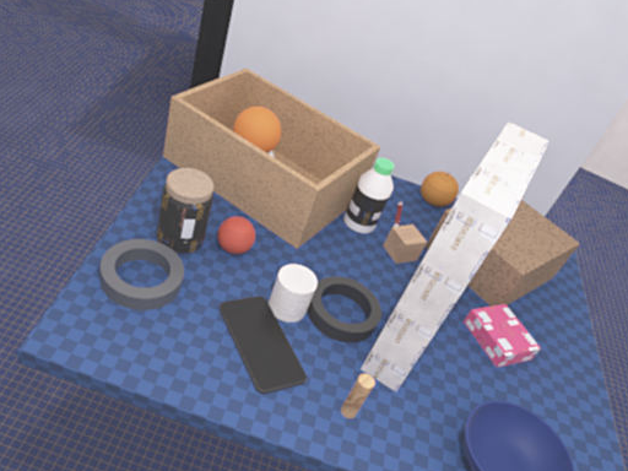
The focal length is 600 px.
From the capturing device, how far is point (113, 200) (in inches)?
81.04

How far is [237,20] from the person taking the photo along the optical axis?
1.271 meters

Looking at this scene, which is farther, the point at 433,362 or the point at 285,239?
the point at 285,239

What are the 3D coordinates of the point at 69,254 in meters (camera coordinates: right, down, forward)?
(-0.764, 0.059, 1.820)

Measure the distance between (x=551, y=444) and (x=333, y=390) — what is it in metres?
0.280

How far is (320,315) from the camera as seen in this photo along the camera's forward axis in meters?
0.841

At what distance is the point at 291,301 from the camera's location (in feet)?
2.686

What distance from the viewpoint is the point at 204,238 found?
0.900 meters

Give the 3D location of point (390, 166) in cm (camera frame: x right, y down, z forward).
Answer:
(12.2, -11.2, 98.8)

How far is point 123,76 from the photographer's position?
8.795 feet

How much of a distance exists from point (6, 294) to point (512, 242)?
4.473ft

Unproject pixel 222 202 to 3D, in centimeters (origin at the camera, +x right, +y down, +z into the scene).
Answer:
(-15.4, -5.4, 100.1)

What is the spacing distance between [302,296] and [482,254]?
25.9cm

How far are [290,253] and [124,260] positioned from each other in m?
0.260

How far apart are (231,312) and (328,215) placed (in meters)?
0.271

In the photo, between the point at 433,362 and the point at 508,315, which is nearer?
the point at 433,362

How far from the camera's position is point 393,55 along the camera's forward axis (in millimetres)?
1261

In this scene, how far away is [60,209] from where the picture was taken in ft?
6.411

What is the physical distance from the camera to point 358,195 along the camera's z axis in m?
1.012

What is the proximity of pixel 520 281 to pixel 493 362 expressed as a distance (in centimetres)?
13.8
